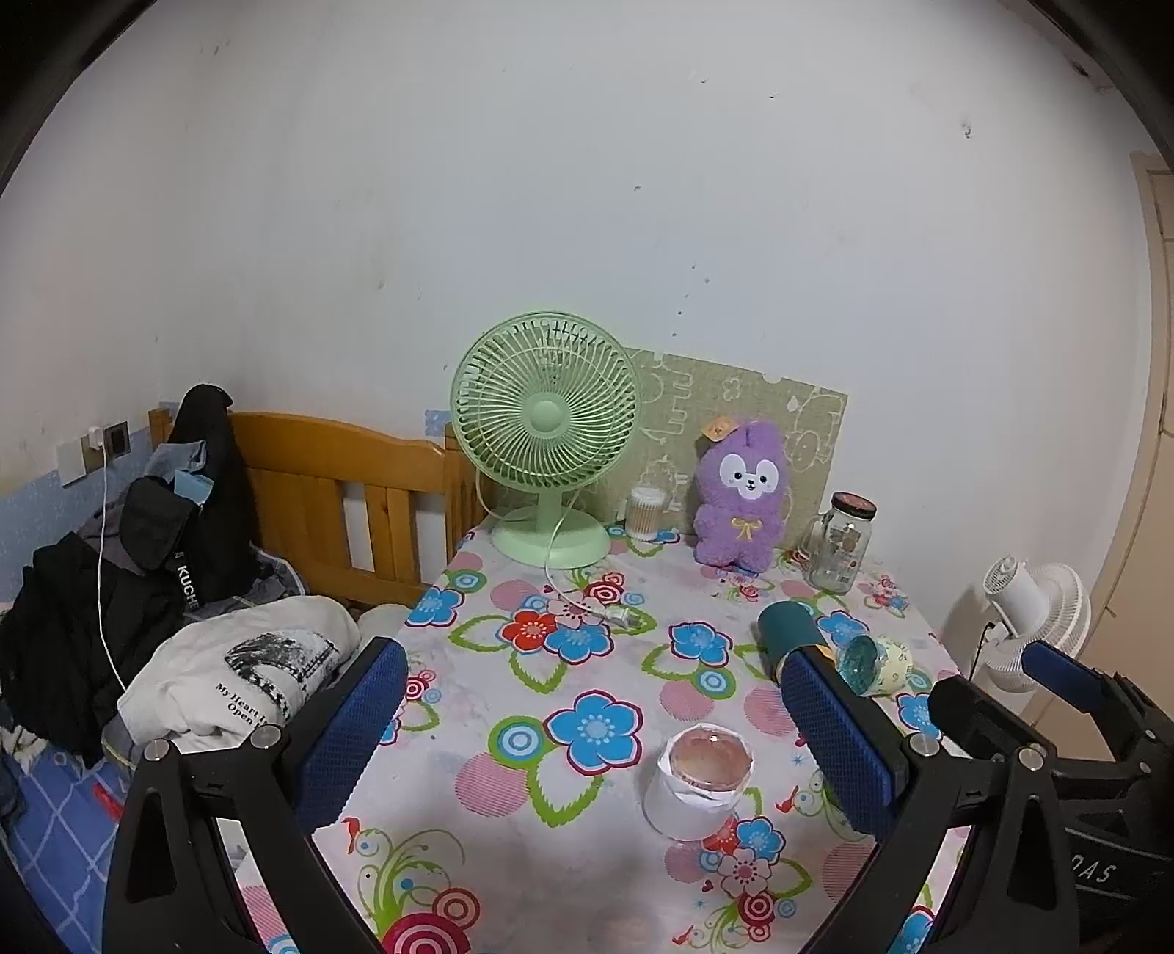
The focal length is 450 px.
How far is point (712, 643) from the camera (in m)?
0.48
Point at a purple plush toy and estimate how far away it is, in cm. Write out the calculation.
Position in the image: (743, 468)
Endpoints: (738, 565), (743, 423)
Span in pixels = √((743 - 738)² + (565 - 423)²) = 142 px
Real span ≈ 21.3 cm
Depth = focal length · real span / span in pixels = 450 · 21.3 / 142 = 67.5 cm
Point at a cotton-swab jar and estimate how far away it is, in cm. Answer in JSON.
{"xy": [646, 501], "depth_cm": 68.5}
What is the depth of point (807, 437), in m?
0.67
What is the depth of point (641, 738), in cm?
35.2
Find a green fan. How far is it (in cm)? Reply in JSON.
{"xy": [544, 392], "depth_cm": 47.0}
